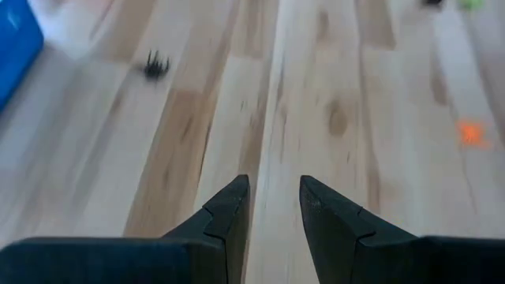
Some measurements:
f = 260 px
Which sideways direction, as seen in the image, moves the gripper toward the blue basket at (21, 39)? left
gripper goes 100 mm forward, fingertips short of the black spider at (155, 71)? Yes
Which sideways move, left or right, lines the gripper up with the black spider at (155, 71)? left
Determine whether a 80 mm forward translation of the gripper moves the fingertips beyond the point level with the blue basket at (21, 39). No
